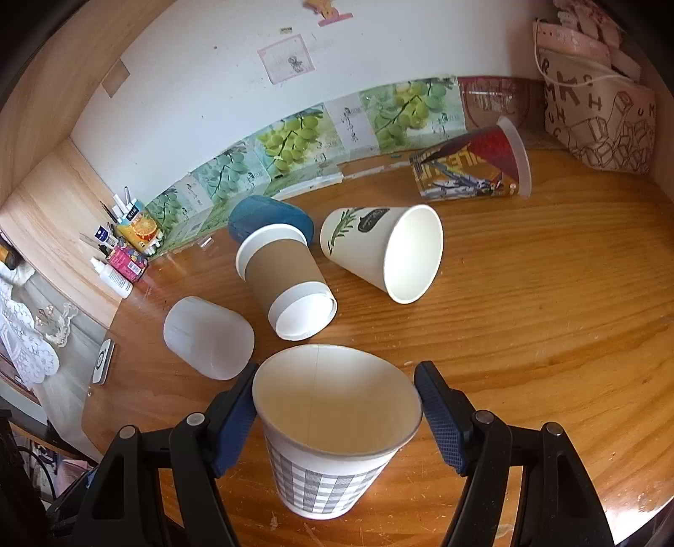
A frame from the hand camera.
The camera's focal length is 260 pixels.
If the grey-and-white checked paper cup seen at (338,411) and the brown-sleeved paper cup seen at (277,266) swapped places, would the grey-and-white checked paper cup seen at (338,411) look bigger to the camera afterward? no
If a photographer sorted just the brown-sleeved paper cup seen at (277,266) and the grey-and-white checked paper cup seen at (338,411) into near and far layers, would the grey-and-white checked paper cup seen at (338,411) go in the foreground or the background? the foreground
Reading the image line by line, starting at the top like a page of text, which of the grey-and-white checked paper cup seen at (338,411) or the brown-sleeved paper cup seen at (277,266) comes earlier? the brown-sleeved paper cup
